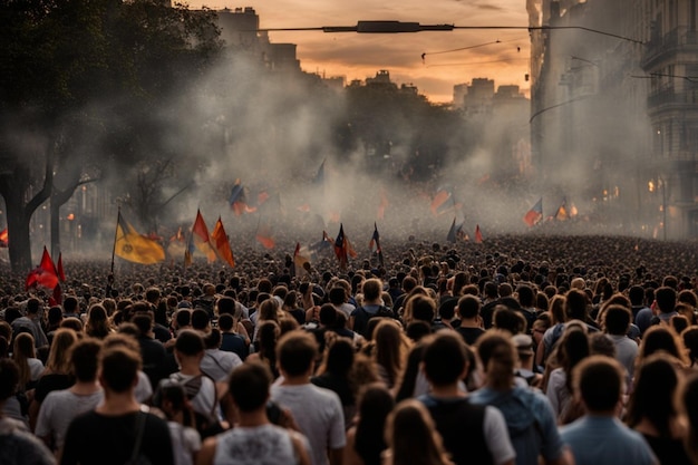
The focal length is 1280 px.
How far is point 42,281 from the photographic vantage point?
2166 centimetres

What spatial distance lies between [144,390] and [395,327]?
1.63 meters

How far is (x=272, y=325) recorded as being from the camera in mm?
9406

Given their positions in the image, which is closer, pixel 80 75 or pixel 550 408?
pixel 550 408

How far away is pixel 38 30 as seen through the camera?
4009 centimetres

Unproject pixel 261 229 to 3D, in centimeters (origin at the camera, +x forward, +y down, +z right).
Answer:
(3906, -10, -268)

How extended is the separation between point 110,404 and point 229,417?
1.88m

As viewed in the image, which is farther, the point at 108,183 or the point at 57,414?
the point at 108,183

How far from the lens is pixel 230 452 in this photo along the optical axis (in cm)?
571

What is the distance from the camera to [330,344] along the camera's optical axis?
7836 mm

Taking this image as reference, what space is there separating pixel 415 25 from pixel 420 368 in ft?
35.2

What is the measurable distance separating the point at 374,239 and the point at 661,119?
50.6 metres

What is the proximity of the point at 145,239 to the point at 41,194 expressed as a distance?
2281 centimetres

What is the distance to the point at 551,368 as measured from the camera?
8805 millimetres

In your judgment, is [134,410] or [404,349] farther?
[404,349]

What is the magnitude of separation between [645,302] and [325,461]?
9.49 metres

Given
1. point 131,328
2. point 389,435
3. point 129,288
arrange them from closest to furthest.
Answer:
point 389,435
point 131,328
point 129,288

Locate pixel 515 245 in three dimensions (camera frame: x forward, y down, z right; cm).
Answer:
(3825, 40, 499)

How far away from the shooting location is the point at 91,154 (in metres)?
50.6

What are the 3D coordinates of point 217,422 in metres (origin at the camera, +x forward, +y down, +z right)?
(7.41, 1.10, -0.76)

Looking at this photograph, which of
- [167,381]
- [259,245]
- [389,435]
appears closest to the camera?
[389,435]

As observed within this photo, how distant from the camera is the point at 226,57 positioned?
67125mm

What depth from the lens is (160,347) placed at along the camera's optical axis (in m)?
9.83
